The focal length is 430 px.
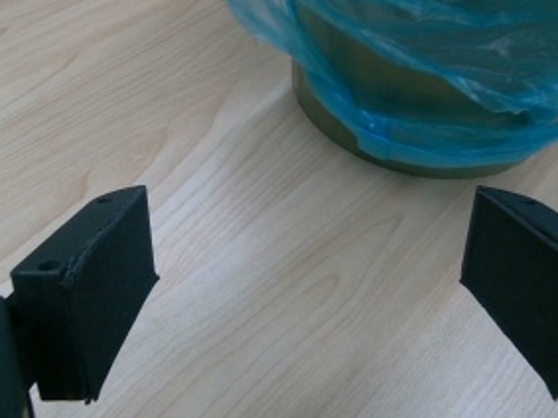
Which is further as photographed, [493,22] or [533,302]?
[493,22]

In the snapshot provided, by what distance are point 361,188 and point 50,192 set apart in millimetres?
161

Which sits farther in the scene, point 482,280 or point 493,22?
point 493,22

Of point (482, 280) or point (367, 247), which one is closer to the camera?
point (482, 280)

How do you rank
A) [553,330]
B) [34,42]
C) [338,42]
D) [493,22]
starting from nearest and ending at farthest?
[553,330]
[493,22]
[338,42]
[34,42]

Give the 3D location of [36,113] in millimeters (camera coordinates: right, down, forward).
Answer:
(-143, -56, 250)

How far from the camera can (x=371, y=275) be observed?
0.197m

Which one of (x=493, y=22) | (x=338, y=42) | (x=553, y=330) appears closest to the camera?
(x=553, y=330)

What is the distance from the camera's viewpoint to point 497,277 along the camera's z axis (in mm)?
89

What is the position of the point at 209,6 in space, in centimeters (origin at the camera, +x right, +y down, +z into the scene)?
(-5.2, -15.2, 31.9)

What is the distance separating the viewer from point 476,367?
0.574ft

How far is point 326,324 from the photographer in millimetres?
183

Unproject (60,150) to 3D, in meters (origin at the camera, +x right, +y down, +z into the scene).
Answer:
(-0.120, -0.032, 0.233)

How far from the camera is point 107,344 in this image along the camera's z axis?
0.071 meters

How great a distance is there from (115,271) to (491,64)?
0.159m

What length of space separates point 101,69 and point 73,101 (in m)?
0.032

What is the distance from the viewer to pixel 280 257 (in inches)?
7.90

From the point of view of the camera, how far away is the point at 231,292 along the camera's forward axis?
7.48 inches

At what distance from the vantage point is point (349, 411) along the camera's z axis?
16.4 cm

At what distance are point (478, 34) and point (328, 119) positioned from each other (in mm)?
91

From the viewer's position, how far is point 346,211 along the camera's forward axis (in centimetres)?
21.7

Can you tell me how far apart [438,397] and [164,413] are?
4.19 inches

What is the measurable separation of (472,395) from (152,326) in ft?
0.434
